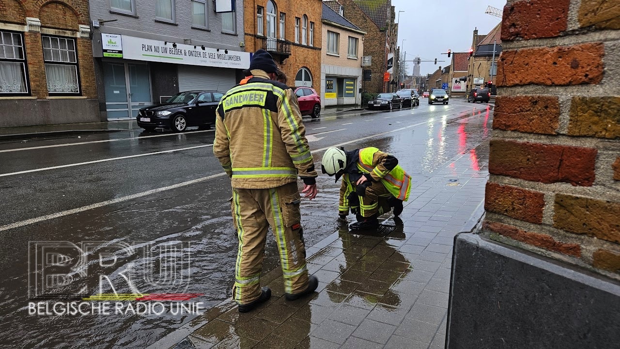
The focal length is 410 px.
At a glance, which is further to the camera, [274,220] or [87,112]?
[87,112]

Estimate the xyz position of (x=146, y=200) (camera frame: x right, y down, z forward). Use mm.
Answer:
(-2475, 389, 6234)

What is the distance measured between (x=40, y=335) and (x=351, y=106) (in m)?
36.6

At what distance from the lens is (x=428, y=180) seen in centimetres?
757

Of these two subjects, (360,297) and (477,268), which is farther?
(360,297)

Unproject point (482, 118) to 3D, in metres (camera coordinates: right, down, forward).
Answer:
(9.58, -3.12, 22.84)

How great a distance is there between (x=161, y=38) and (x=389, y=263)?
19679mm

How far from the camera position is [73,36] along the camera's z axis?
1683 cm

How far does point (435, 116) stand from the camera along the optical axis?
2475cm

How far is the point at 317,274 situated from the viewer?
3.69 metres

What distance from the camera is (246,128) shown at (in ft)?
9.81

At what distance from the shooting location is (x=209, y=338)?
9.04ft

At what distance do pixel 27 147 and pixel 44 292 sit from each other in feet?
31.8

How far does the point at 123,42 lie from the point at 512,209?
1979 centimetres

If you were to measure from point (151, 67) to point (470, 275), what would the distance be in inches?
838

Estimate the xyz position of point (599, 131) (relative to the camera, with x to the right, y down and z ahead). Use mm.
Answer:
(863, -128, 1226)

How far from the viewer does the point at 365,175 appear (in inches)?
186

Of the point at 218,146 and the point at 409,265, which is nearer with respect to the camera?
the point at 218,146

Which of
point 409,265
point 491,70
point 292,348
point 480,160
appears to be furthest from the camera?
point 491,70

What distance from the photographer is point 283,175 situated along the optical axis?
119 inches

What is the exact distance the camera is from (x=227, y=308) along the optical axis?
3160 mm

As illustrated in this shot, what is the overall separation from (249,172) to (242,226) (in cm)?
44

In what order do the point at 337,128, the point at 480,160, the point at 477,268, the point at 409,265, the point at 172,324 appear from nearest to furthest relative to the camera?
the point at 477,268 < the point at 172,324 < the point at 409,265 < the point at 480,160 < the point at 337,128
